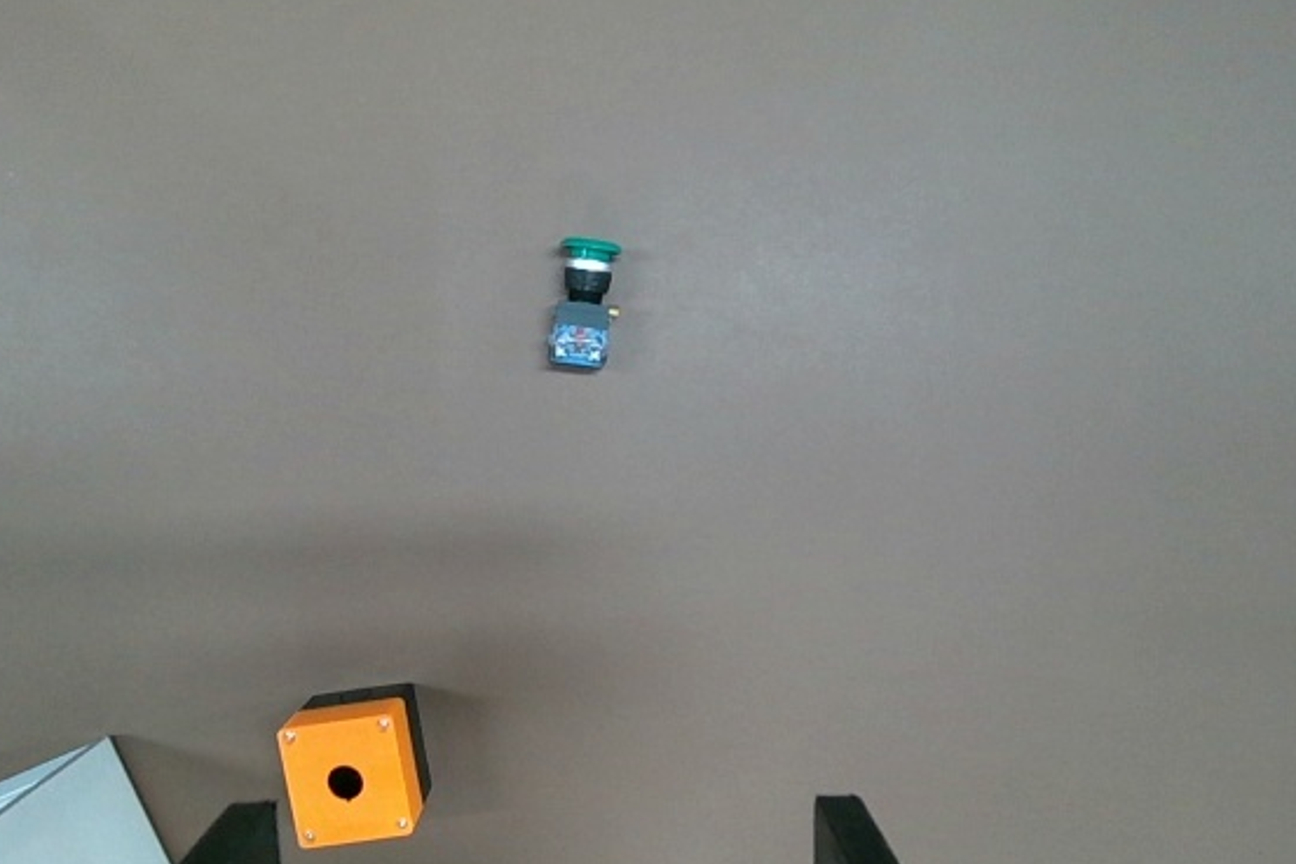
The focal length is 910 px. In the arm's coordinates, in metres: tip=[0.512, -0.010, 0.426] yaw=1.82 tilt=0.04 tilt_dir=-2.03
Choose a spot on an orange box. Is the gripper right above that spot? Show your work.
Orange box: at (350, 748)
Spot straight below the gripper: (605, 514)
Error right in the picture ≈ -0.156 m
Error up in the picture ≈ -0.134 m
Picture right, in the arm's axes = (cos(yaw), sin(yaw)) = (cos(1.82), sin(1.82)) = (-0.247, 0.969)
Picture up, in the arm's axes = (-sin(yaw), cos(yaw)) = (-0.969, -0.247)
Move = error right × picture right + error up × picture up = -0.156 × (-0.247, 0.969) + (-0.134) × (-0.969, -0.247) = (0.168, -0.118) m
New position = tip + move = (0.512, -0.010) + (0.168, -0.118) = (0.680, -0.128) m
Distance to move = √(0.168² + (-0.118)²) = 0.205 m
Lined up (within 0.02 m)? 0.205 ≥ 0.02, so no
